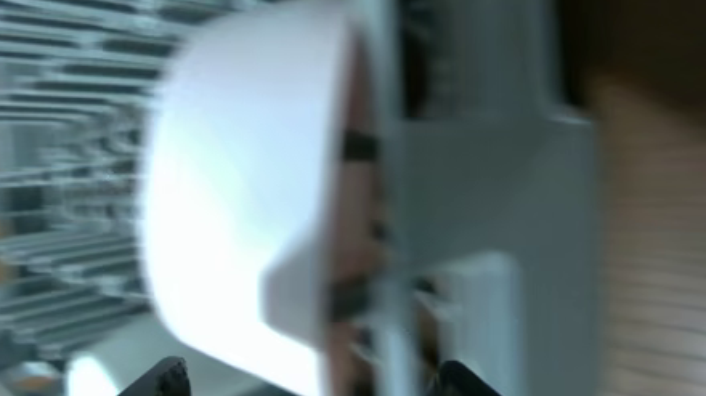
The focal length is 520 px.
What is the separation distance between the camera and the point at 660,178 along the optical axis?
0.162 metres

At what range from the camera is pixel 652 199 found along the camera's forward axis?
0.537 ft

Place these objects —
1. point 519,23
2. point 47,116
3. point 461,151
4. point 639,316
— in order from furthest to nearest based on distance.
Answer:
point 47,116 → point 639,316 → point 519,23 → point 461,151

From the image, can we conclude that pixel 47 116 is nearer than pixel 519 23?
No

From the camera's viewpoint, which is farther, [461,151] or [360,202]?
[461,151]

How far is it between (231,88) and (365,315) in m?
0.054

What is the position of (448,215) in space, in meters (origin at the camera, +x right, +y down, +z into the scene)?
(0.021, 0.004, 0.121)

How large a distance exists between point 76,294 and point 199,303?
367mm

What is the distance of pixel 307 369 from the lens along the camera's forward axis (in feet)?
0.348

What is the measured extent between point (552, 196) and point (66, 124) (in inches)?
16.90

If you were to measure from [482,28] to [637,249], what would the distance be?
3.45 inches

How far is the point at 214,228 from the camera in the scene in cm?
10.6

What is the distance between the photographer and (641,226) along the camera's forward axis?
0.166m

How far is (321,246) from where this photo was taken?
96mm

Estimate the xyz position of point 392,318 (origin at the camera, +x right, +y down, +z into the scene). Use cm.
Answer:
(0.8, 2.5, 10.9)

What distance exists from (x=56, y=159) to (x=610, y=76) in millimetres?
454

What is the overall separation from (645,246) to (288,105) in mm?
126

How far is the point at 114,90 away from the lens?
1.223 ft

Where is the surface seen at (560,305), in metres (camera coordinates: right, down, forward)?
(0.061, 0.032, 0.160)

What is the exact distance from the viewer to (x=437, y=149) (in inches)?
4.66

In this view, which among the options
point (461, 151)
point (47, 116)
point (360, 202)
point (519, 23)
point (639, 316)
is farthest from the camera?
point (47, 116)

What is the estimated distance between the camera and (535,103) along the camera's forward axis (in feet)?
0.490

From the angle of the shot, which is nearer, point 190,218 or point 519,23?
point 190,218
